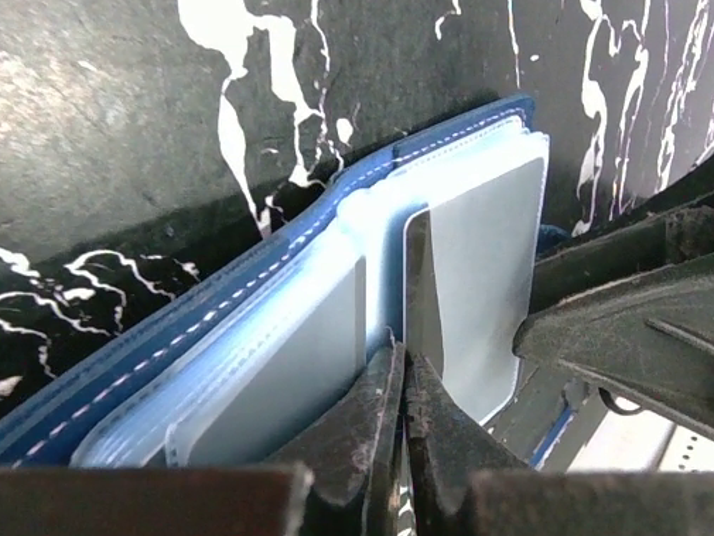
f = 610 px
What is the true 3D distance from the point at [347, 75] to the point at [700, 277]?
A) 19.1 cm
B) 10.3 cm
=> B
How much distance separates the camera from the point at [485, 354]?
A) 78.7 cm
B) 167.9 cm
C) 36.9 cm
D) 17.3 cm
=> D
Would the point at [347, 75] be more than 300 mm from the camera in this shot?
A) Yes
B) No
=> B
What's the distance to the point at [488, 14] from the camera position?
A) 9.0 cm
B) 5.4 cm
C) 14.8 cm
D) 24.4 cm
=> C
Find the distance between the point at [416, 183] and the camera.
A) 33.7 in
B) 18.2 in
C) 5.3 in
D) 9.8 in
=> C
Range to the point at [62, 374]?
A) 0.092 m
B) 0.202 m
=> A
